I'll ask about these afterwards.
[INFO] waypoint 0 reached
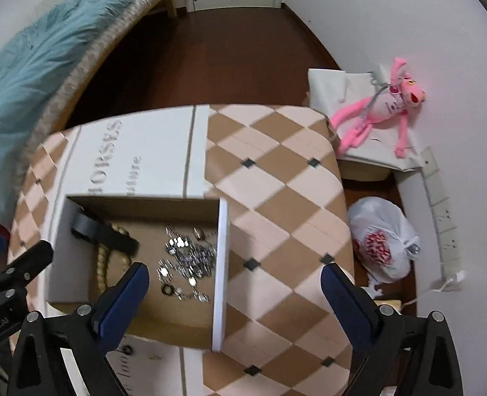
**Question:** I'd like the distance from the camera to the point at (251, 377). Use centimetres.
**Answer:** 16.3 cm

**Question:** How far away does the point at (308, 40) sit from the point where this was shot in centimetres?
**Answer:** 117.2 cm

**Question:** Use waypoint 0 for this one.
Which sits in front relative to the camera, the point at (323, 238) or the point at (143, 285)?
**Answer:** the point at (143, 285)

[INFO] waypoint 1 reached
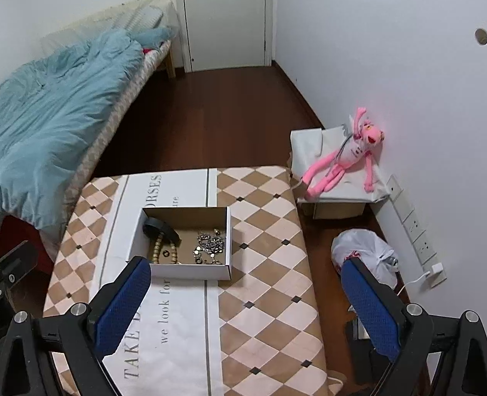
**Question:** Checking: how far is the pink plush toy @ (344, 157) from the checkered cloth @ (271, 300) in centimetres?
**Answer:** 70.2 cm

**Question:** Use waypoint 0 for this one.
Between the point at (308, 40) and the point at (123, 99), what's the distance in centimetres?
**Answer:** 129.2 cm

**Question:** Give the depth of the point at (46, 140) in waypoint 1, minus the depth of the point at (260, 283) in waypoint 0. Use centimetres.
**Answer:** 29.6 cm

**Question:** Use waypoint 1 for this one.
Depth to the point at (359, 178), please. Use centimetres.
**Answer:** 89.3 cm

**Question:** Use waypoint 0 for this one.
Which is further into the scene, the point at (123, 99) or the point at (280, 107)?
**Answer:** the point at (123, 99)

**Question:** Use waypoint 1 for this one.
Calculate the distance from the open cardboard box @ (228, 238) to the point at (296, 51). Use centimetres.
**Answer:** 167.8 cm

